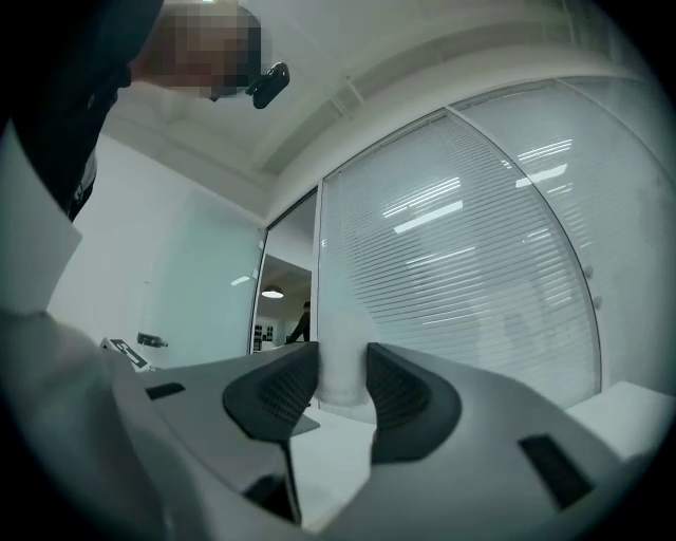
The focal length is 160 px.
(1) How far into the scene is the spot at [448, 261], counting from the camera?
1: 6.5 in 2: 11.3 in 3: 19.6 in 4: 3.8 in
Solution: 3
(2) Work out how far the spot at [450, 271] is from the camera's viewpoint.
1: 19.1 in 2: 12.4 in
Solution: 1
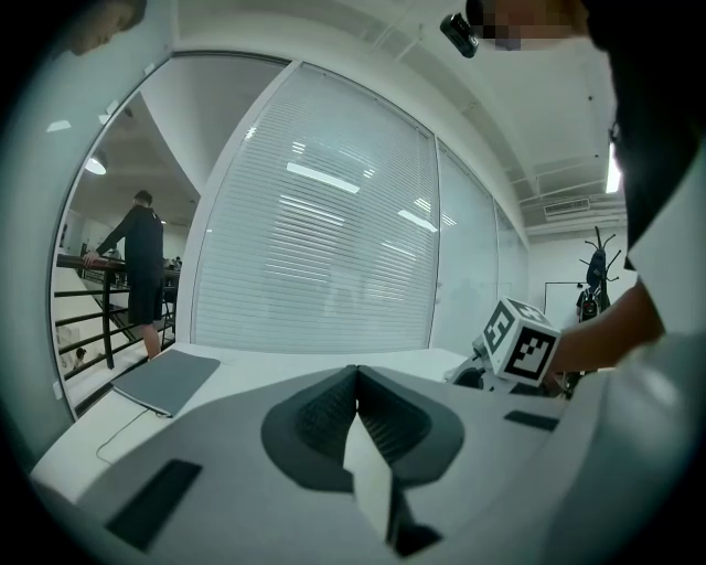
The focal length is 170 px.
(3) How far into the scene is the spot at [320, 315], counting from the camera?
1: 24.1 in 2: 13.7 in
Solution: 1
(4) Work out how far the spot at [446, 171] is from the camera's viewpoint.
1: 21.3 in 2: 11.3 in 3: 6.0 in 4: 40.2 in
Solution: 4
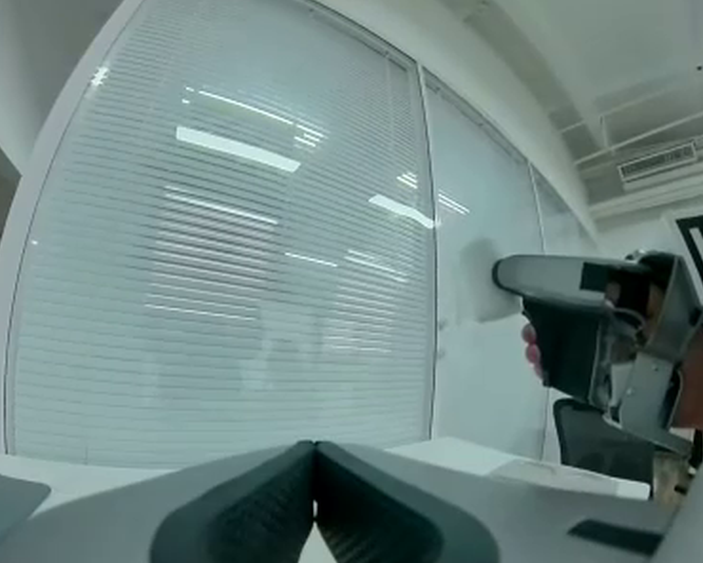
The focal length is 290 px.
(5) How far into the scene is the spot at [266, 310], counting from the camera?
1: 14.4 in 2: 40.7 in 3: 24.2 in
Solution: 3
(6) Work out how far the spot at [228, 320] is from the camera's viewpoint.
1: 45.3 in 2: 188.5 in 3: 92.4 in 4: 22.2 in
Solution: 4
